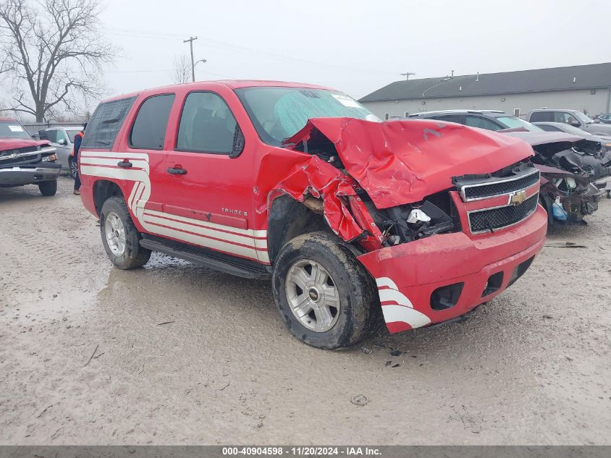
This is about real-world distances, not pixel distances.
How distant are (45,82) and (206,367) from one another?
3754cm

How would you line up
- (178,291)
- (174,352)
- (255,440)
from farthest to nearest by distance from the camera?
(178,291), (174,352), (255,440)

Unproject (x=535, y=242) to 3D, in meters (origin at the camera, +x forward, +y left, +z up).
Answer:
(3.52, -1.65, -0.10)

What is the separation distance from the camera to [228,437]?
2.60 metres

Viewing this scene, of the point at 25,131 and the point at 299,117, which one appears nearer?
the point at 299,117

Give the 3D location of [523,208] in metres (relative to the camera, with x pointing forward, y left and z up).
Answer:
(3.54, -1.58, 0.15)

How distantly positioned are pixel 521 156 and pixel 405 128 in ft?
2.92

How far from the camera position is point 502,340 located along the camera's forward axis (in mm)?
3632

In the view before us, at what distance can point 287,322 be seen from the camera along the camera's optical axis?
3678mm

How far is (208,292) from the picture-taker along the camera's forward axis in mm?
4894

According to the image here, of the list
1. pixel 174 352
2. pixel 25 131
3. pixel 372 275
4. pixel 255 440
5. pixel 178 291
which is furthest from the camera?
pixel 25 131

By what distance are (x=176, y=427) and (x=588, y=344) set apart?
114 inches

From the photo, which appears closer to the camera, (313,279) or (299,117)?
(313,279)

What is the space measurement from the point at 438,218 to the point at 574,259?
3322 mm

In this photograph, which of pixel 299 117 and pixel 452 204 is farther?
pixel 299 117

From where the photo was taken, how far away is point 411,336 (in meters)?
3.76

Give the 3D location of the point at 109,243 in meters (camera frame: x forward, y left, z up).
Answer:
(5.81, 2.33, -0.17)

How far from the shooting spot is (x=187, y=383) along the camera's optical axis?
10.3ft

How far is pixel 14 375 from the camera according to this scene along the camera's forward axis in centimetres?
330

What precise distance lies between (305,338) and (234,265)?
3.19 feet

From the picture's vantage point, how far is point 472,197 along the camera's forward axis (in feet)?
10.1

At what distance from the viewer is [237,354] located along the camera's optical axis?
354cm

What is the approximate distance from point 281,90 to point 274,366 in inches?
94.5
